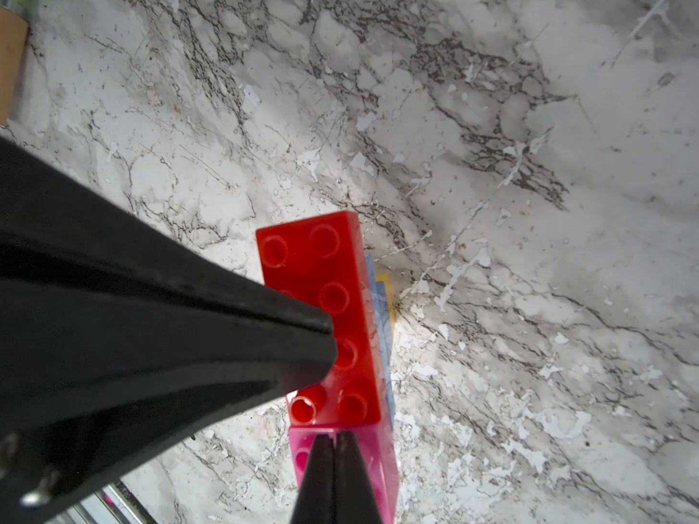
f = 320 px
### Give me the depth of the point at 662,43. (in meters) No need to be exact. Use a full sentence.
The distance between the camera and the point at 662,43 comes out to 0.18 metres.

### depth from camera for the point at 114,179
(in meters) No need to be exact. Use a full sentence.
From the lens, the point at 114,179 is about 0.24 metres away.

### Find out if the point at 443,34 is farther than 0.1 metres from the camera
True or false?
true

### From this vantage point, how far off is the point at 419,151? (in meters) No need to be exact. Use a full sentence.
The distance between the lens and the point at 419,151 is 0.21 metres.

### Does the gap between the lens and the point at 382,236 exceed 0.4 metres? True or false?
false

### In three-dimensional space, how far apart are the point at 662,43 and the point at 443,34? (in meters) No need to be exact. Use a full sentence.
The point at 662,43 and the point at 443,34 are 0.11 metres apart.

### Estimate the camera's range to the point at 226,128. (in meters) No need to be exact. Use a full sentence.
The point at 226,128 is at a depth of 0.23 metres.

